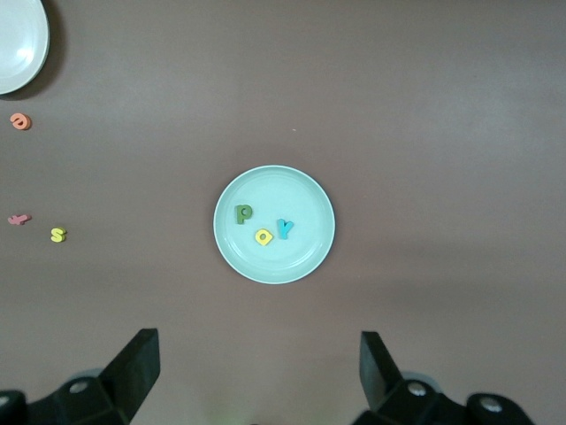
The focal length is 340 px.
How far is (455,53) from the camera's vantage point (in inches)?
21.04

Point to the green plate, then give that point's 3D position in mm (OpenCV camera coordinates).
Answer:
(305, 257), at (35, 74, 586)

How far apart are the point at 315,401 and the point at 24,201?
0.634 meters

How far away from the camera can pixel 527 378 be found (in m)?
0.627

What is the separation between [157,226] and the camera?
1.932ft

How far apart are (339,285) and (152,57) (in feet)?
1.601

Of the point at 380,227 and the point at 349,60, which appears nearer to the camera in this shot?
the point at 349,60

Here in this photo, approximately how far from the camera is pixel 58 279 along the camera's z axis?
60.9 cm

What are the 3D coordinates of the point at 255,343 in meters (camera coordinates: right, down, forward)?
(-0.055, 0.236, 0.624)

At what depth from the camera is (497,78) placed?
54.0 centimetres

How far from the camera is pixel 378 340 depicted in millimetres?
135

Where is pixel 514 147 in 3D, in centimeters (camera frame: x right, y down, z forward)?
(37.7, -10.9, 55.8)

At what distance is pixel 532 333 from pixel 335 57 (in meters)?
0.596

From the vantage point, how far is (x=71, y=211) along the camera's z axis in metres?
0.586

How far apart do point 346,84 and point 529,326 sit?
0.537 metres

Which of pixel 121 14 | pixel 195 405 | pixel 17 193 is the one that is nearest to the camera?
pixel 121 14

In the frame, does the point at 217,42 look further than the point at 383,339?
No

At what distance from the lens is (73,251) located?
59.9 cm
